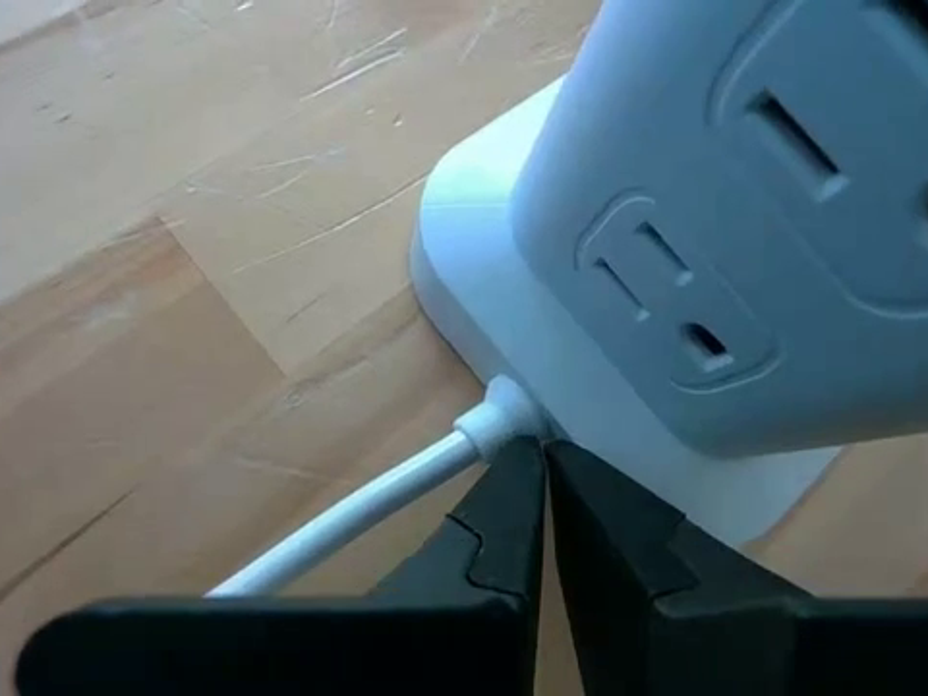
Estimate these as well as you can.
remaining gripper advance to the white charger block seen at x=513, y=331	7 mm.
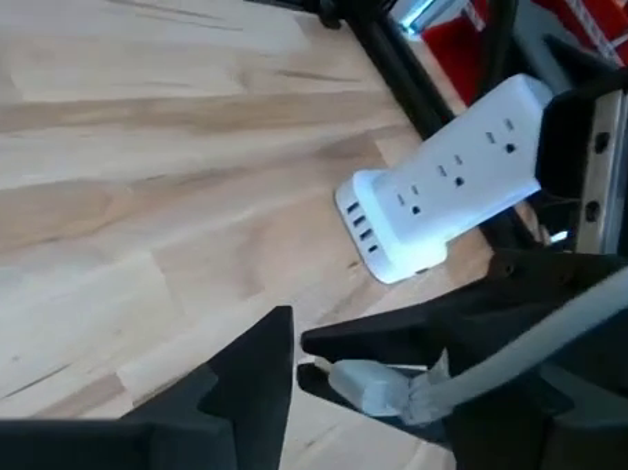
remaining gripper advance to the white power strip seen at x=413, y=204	200 mm.
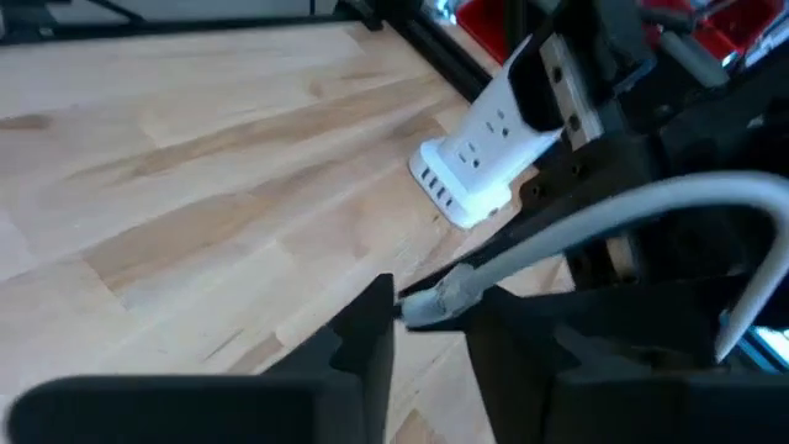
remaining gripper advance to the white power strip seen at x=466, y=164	237 mm.
